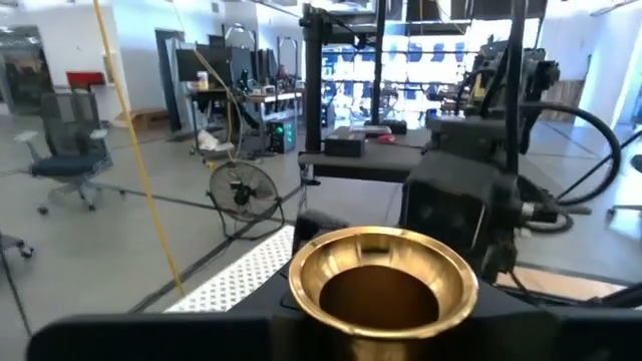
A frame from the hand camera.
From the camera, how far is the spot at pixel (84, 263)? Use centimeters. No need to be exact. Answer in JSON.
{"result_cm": 213}
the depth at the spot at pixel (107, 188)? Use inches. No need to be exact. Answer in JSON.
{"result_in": 133}
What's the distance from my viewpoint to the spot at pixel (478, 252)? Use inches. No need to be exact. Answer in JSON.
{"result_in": 7}
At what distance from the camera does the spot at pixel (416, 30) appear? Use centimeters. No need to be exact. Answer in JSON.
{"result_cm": 446}
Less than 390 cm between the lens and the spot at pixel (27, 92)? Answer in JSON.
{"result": false}
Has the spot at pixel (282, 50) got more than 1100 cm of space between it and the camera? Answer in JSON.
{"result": false}
